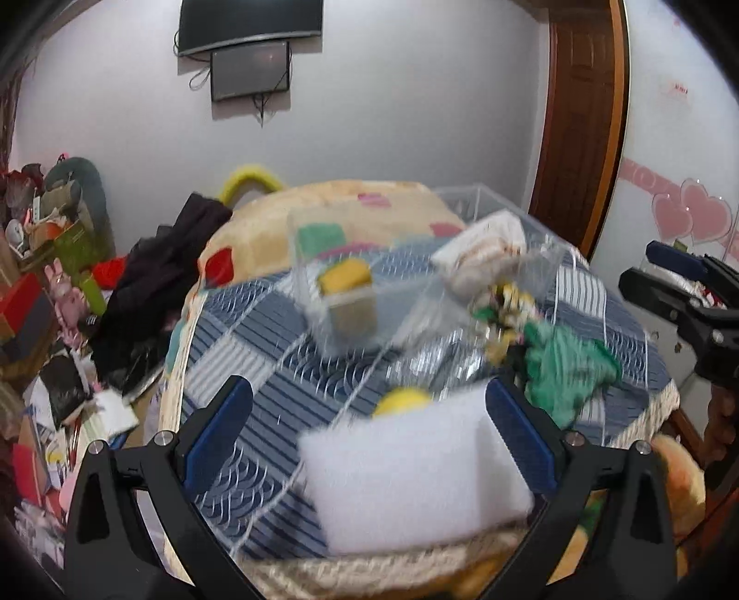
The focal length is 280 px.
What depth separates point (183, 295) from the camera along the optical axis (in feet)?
1.945

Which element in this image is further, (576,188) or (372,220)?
(576,188)

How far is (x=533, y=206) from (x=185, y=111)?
2.530m

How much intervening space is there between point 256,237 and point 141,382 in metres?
0.428

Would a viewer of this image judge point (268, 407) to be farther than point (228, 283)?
No

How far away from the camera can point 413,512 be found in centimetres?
10.2

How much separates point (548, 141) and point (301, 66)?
1.836 metres

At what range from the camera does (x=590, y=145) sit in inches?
50.83

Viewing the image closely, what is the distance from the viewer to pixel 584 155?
137.2 centimetres

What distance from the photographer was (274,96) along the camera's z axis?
111.6 centimetres

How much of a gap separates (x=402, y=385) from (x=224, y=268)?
49.0 cm

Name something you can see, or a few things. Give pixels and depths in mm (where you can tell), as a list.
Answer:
- clear bin (415,296)
- yellow sponge (346,277): 215 mm
- white pouch (485,249): 230 mm
- white foam block (411,480): 113 mm

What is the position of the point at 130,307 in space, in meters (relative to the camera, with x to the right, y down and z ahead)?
(-0.563, 0.023, 0.492)

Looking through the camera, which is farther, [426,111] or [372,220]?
[426,111]

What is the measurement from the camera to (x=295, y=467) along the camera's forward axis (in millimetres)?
172

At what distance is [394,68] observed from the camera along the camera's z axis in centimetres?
120.3

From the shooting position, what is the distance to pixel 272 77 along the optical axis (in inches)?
39.33

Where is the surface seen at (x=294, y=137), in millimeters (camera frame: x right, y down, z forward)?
(-401, -851, 1295)
